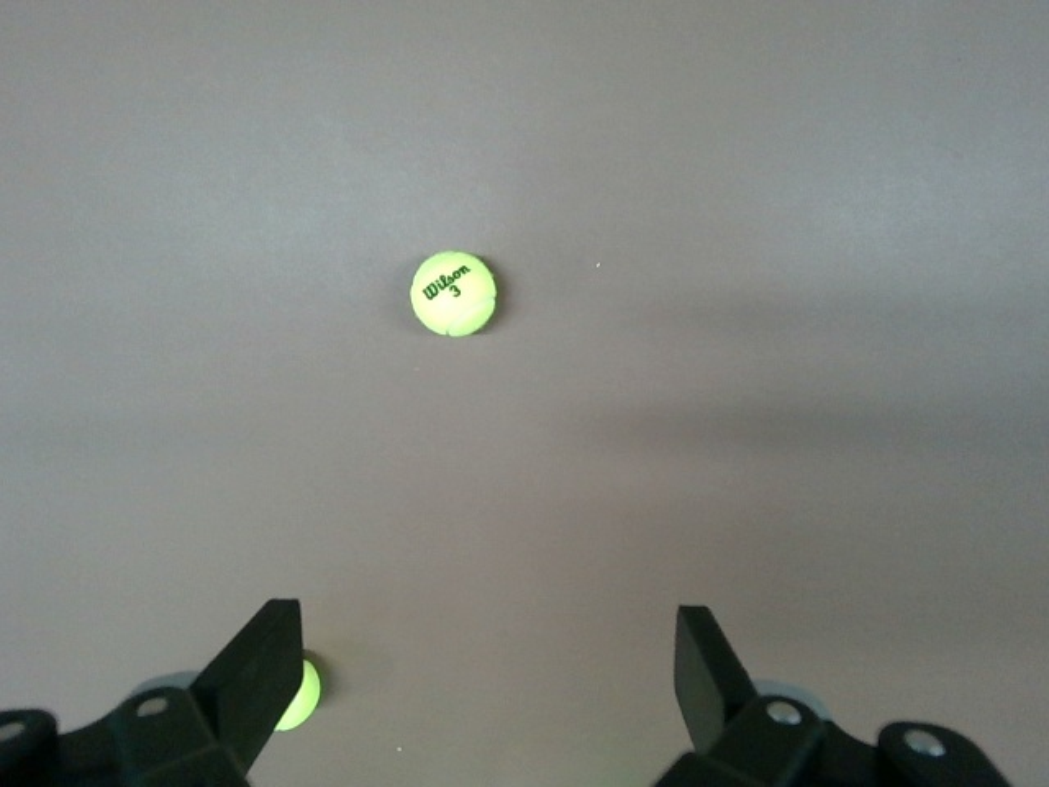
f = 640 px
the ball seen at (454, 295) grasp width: 2.7 in
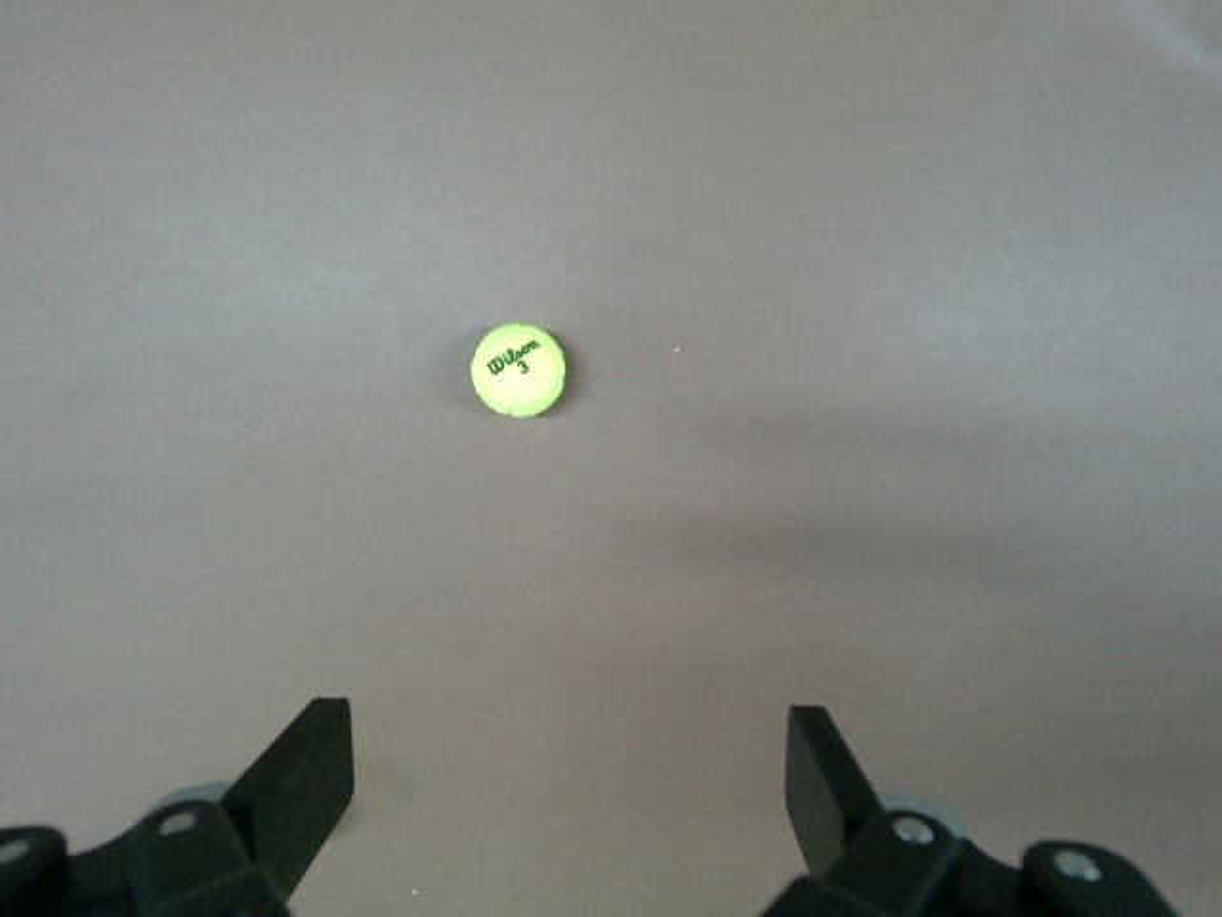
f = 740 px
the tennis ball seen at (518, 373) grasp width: 2.8 in
